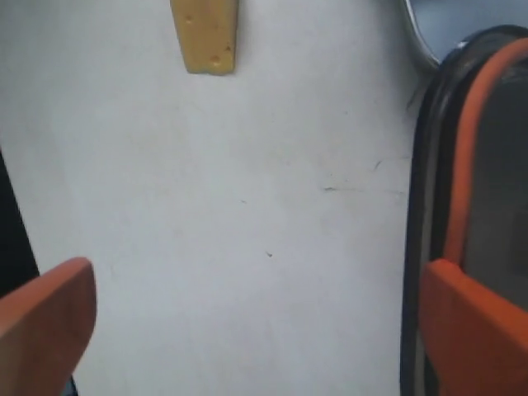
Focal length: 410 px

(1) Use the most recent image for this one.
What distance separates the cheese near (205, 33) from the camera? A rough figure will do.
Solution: About 10 inches.
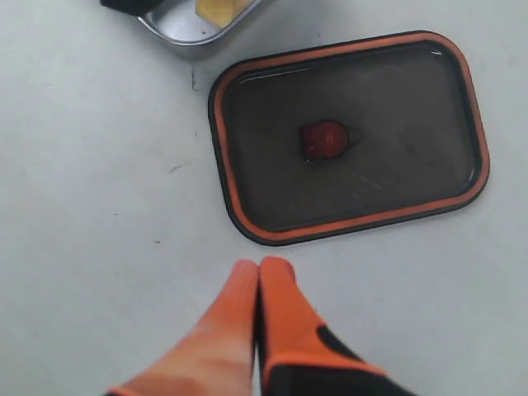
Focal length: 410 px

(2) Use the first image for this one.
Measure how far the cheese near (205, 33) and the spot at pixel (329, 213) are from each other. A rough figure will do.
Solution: About 5 inches.
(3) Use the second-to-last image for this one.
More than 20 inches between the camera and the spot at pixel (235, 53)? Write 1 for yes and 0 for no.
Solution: 0
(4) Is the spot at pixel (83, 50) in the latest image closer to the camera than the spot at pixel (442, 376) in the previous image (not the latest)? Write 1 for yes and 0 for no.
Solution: 0
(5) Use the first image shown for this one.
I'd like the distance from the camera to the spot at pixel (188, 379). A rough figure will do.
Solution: About 11 inches.
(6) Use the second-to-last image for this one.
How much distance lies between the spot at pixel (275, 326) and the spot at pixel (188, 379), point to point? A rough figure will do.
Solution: About 3 inches.
